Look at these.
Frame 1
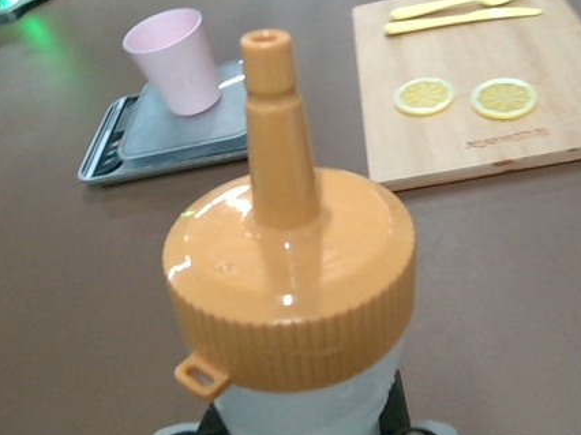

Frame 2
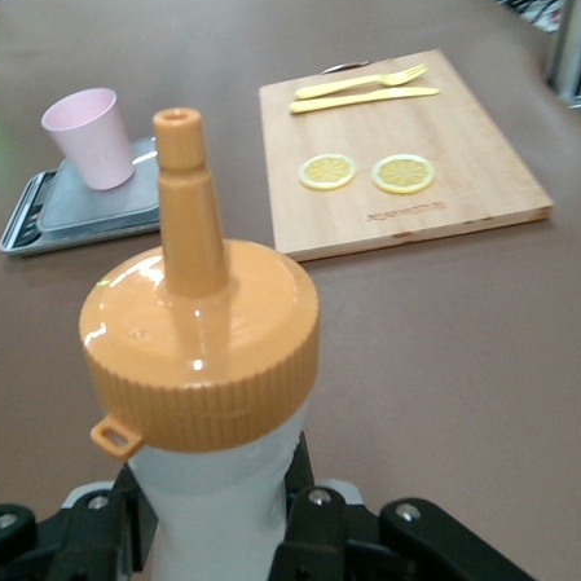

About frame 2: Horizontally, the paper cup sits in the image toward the left.
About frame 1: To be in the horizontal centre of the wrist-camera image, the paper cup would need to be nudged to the right.
